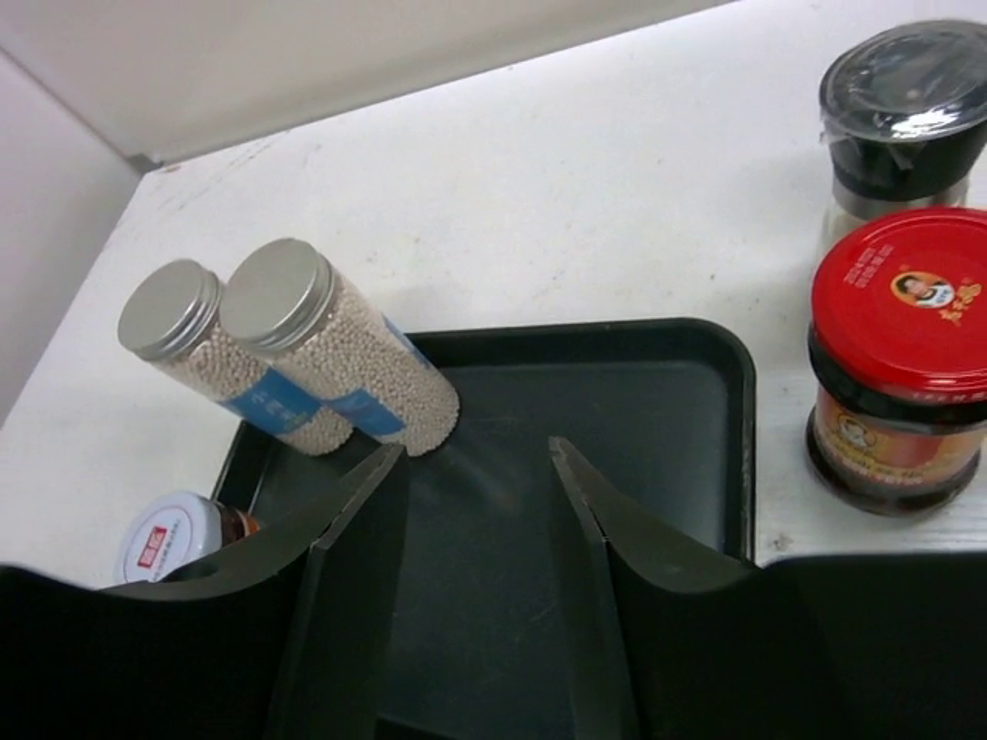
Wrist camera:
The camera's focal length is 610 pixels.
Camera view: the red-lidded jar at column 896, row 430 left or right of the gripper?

Right.

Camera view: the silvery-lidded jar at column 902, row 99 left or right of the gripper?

Right.

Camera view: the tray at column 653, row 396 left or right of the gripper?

Right.

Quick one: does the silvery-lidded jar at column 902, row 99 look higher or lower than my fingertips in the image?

Higher.

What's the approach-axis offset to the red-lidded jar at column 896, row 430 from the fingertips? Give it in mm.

30 millimetres.

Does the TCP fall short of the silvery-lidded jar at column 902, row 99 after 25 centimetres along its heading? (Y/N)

N.

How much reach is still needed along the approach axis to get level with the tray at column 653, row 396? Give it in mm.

130 millimetres.

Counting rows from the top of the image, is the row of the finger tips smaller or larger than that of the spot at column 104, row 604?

Smaller.

